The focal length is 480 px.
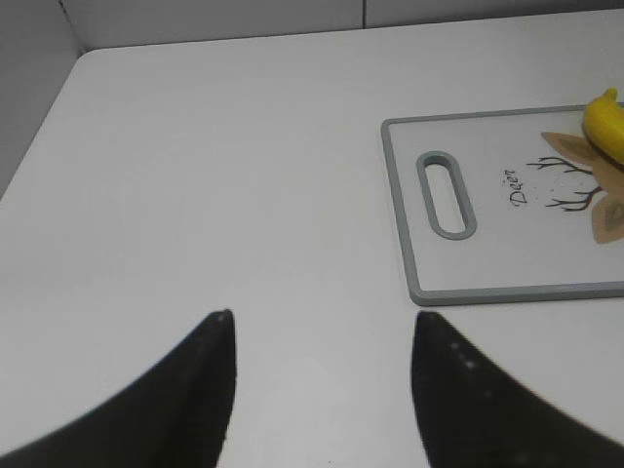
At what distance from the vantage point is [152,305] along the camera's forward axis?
15.15 inches

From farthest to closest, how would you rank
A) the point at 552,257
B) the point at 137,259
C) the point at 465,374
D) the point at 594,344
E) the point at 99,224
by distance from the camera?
the point at 99,224 → the point at 137,259 → the point at 552,257 → the point at 594,344 → the point at 465,374

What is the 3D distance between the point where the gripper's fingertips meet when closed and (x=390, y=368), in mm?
236

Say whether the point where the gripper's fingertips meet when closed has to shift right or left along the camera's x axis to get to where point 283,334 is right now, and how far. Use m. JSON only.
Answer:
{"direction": "left", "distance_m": 0.024}

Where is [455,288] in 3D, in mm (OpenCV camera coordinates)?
(111, 54, 371)

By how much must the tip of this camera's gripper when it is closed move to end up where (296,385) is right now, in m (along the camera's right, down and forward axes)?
(-0.013, 0.082, 0.215)

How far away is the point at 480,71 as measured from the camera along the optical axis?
561 millimetres

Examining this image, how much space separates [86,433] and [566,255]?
1.286 ft

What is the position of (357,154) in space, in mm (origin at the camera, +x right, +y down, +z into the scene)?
(46, -64, 483)

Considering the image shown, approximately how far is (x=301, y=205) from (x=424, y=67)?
257 millimetres

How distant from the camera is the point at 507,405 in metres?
0.077

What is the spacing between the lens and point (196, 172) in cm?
48.1

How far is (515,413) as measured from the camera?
0.074 metres

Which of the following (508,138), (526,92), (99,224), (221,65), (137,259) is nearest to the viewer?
(137,259)

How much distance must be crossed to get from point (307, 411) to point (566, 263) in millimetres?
230

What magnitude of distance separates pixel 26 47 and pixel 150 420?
58.4 cm

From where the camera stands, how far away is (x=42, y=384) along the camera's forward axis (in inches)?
13.72

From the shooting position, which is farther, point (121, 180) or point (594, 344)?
point (121, 180)

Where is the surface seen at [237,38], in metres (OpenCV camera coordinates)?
(-0.100, -0.240, 0.647)

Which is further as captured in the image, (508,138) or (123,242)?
(508,138)

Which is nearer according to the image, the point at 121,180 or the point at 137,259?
the point at 137,259

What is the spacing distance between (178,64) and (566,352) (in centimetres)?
52.7

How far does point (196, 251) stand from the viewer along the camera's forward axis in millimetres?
416

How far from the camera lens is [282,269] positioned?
398mm

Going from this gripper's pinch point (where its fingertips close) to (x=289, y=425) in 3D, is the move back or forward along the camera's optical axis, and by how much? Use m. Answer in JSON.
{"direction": "forward", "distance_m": 0.199}

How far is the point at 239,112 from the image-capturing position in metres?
0.540

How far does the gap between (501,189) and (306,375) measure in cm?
24.1
